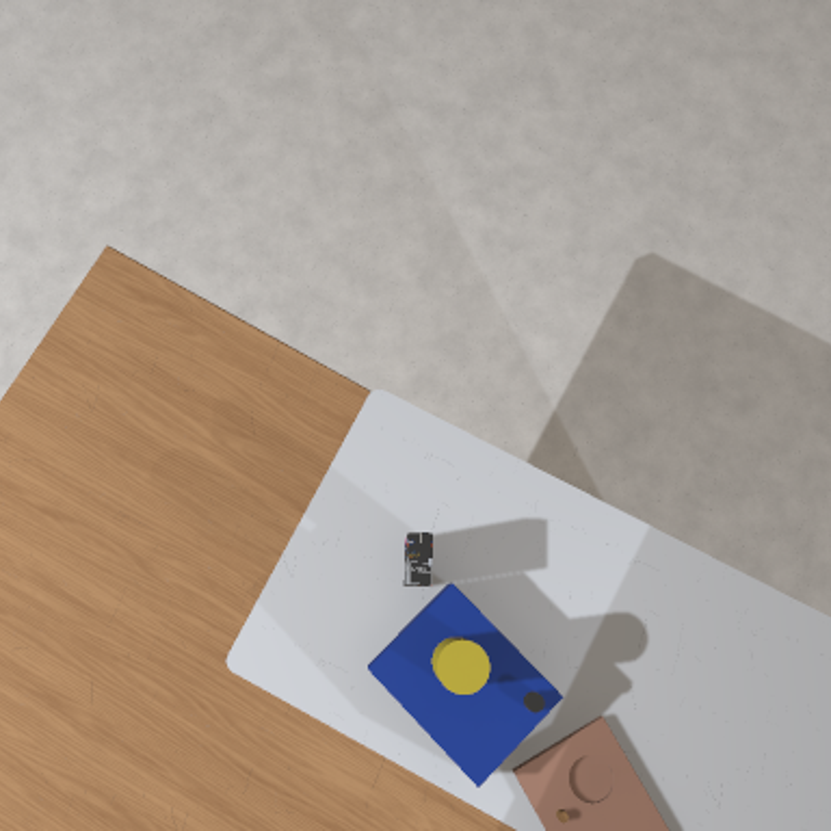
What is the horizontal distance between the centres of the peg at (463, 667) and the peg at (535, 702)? 8cm
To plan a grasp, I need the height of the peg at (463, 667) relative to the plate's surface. 7cm
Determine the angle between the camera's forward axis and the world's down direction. 13°
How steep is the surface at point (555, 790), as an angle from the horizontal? 0°
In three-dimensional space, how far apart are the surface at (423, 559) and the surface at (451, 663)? 10cm
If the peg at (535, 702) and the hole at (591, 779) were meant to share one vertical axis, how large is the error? 10cm
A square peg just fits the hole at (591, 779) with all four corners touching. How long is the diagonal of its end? 4cm
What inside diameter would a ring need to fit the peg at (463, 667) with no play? 4cm
